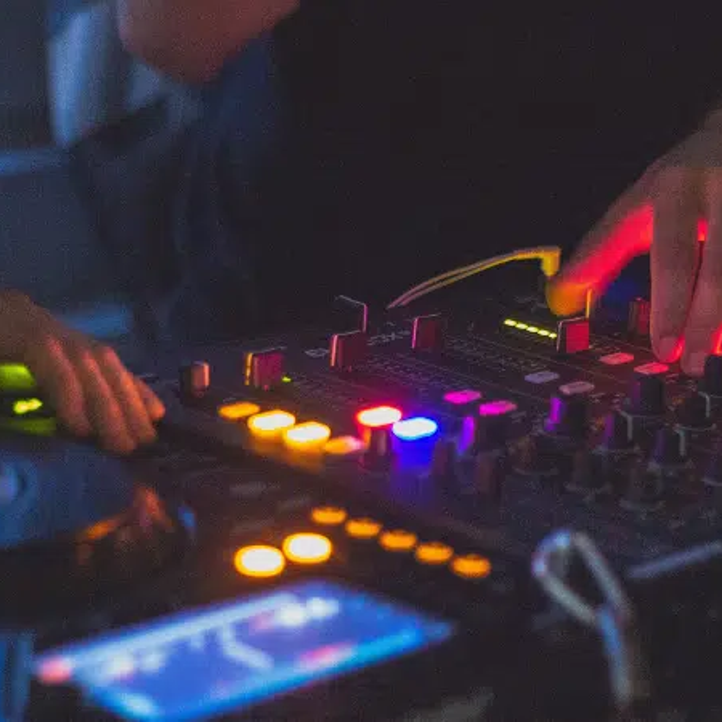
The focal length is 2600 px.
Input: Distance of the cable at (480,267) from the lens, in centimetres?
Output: Around 147.8 centimetres
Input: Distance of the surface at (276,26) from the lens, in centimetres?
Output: Around 163.5 centimetres
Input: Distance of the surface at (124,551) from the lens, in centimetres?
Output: Around 107.4 centimetres
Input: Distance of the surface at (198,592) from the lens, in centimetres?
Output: Around 107.1 centimetres
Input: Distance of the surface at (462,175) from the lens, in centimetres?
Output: Around 170.7 centimetres
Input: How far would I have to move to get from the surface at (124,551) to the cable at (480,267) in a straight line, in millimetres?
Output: Around 448 millimetres
